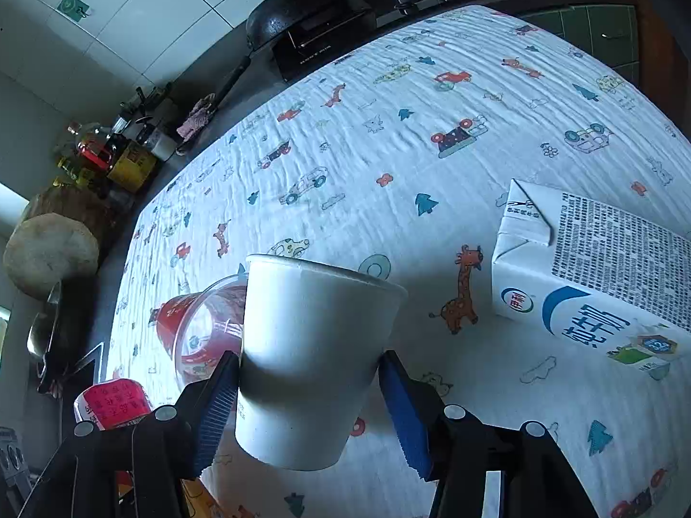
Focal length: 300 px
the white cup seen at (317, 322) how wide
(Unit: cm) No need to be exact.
About 5 cm.

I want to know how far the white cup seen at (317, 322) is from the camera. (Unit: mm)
About 99 mm.

